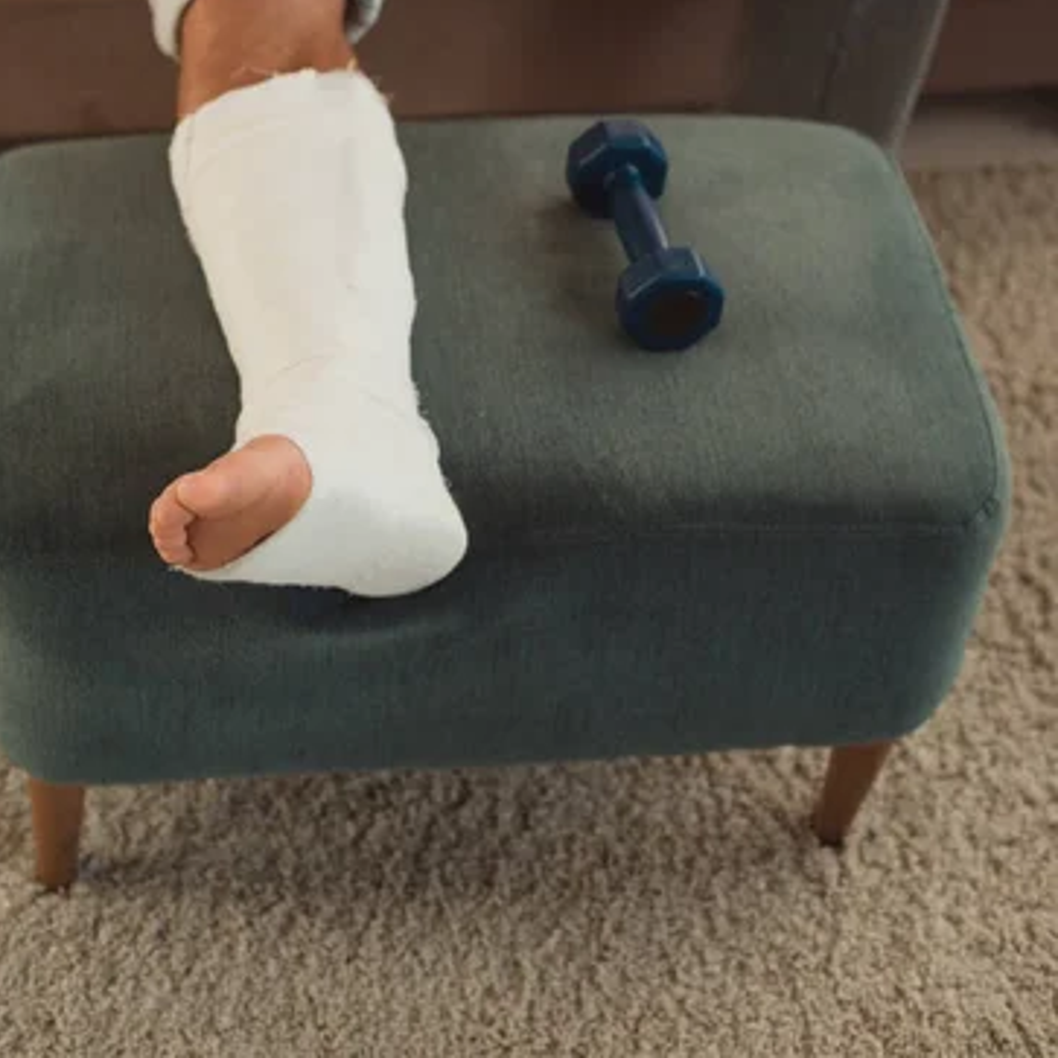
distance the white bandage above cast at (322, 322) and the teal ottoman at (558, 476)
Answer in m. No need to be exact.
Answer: 0.2 metres
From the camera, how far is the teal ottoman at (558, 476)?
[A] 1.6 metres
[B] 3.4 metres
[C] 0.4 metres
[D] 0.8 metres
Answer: A
